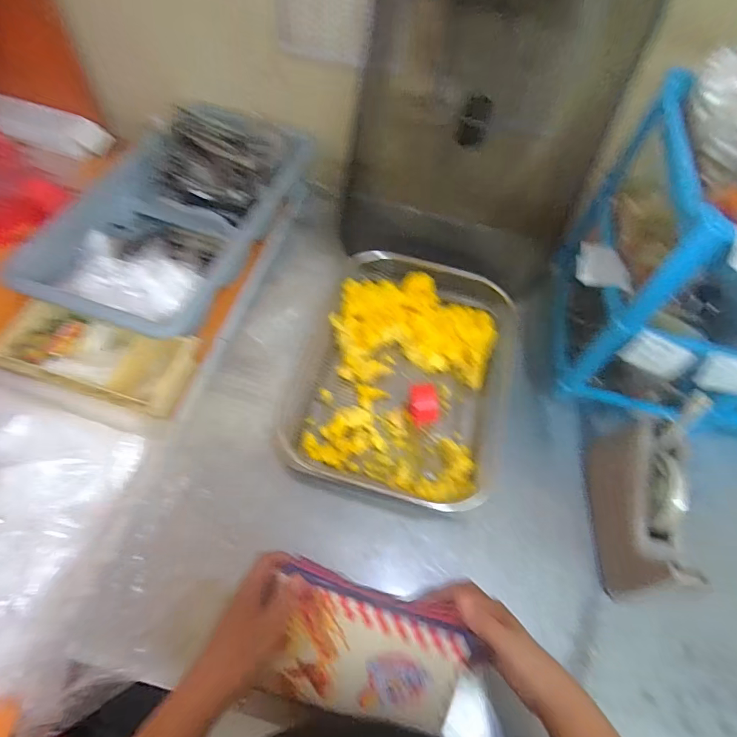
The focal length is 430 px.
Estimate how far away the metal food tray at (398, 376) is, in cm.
60.8
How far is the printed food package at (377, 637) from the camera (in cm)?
39.1
